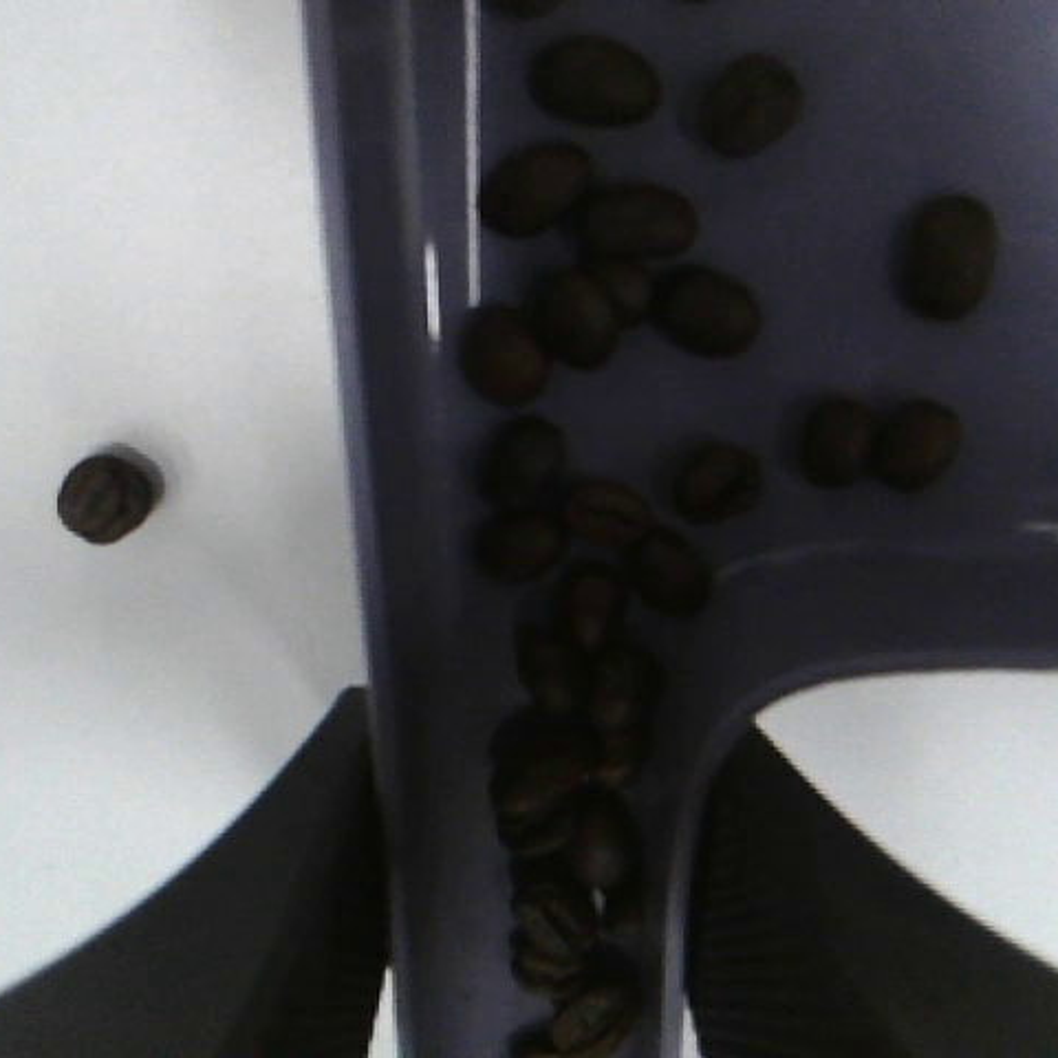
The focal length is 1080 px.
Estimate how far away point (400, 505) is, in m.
0.115
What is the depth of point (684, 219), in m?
0.107
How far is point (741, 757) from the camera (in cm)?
10.0
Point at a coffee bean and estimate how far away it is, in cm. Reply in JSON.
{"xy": [587, 78], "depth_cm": 10.2}
